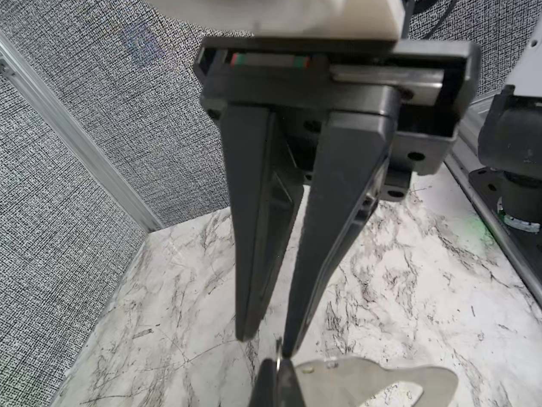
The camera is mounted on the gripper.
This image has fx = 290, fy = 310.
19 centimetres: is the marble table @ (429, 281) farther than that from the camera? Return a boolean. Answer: true
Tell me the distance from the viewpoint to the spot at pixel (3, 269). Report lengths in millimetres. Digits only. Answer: 513
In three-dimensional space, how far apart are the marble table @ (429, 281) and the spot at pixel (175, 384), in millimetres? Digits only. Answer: 364
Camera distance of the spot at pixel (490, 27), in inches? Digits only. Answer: 20.0
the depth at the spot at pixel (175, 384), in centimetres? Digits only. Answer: 39.7
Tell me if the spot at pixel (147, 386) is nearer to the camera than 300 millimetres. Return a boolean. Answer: false
